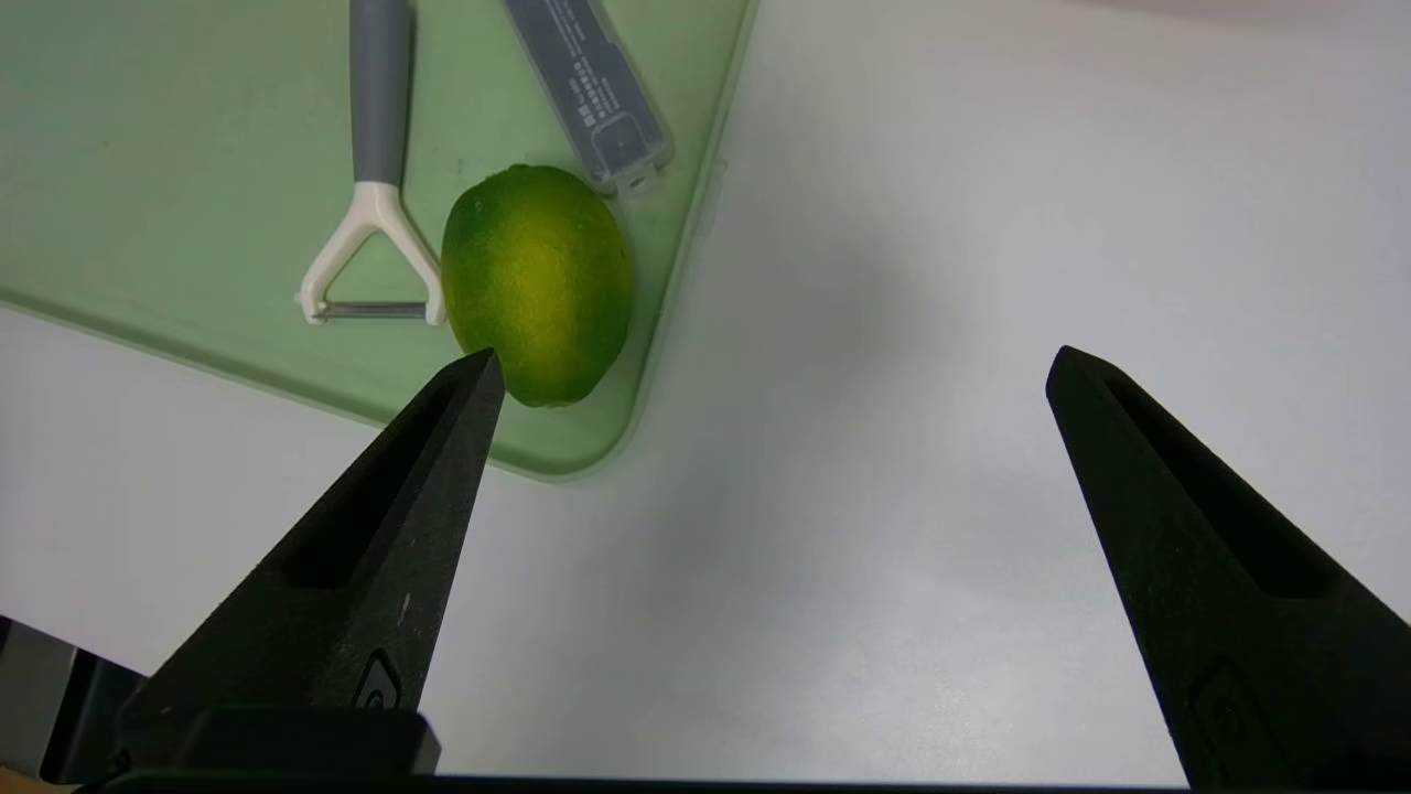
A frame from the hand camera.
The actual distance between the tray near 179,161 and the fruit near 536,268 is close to 8.8 in.
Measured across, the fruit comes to 2.5 in.
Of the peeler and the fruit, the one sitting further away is the peeler.
